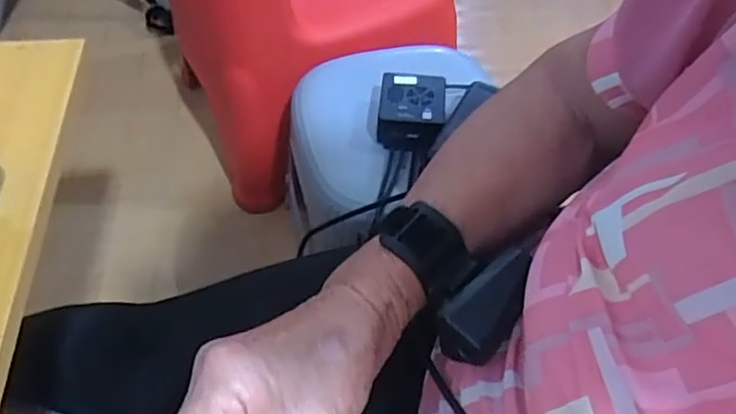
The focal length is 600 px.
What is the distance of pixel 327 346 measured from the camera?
29.1 centimetres

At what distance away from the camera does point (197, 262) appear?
0.979m

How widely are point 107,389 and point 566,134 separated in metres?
0.463

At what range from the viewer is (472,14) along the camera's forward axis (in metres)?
1.344

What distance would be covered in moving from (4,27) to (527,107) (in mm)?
1294

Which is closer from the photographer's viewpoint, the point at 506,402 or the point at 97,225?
the point at 506,402

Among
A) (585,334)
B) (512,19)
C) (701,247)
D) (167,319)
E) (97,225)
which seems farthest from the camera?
(512,19)

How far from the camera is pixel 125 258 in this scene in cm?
97.5

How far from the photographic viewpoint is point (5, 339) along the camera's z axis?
0.347 metres

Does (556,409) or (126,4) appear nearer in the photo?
(556,409)

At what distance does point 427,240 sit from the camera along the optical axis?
13.02 inches

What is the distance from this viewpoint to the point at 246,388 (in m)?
0.268

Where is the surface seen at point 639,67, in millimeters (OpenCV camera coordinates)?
(138, -71, 301)

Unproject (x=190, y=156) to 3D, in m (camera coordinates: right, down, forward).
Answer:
(-0.317, -0.091, 1.072)

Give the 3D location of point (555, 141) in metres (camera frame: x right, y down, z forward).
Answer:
(0.113, -0.039, 0.358)

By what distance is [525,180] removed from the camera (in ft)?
1.186

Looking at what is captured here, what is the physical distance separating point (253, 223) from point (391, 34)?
395 mm

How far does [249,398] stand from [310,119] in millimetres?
474

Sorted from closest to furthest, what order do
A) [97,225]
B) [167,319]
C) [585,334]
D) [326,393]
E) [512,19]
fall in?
[585,334] → [326,393] → [167,319] → [97,225] → [512,19]

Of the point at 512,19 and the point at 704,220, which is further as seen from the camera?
the point at 512,19

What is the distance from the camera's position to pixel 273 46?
0.774 metres

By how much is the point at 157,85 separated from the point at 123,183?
0.211 metres

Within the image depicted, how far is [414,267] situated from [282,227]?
28.09 inches
